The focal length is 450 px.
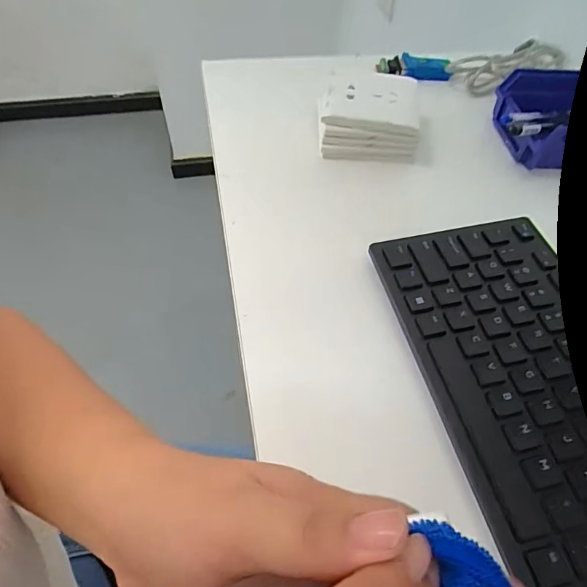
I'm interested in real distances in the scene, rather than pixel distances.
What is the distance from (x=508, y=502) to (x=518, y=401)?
5.5 centimetres

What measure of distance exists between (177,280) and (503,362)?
169.8 cm

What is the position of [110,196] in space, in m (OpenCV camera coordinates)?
(-0.692, -0.368, 1.699)

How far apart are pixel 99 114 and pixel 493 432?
1757 millimetres

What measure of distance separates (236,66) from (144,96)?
4.121ft

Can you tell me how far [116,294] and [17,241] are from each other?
0.417m

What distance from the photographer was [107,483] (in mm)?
175

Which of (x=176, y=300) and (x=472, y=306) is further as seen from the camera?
(x=176, y=300)

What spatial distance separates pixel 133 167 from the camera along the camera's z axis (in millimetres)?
1613

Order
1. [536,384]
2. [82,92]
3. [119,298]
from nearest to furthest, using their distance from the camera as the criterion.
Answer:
1. [536,384]
2. [82,92]
3. [119,298]

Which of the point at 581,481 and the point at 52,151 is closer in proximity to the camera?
the point at 581,481

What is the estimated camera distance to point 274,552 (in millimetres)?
136

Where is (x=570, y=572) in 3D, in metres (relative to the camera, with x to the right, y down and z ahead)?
(0.124, 0.125, 0.201)

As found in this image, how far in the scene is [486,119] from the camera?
45.7 cm

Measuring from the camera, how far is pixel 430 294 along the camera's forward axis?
0.295 m

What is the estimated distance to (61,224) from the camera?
176.1 centimetres

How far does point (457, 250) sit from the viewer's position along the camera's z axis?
0.314 meters

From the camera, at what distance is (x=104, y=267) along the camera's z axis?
1824 mm

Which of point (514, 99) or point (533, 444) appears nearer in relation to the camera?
point (533, 444)

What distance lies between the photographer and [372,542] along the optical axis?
0.415ft

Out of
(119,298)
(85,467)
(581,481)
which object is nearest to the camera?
(85,467)

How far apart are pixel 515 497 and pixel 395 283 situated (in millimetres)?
142

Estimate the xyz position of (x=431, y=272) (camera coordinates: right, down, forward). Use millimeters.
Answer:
(93, -14, 302)
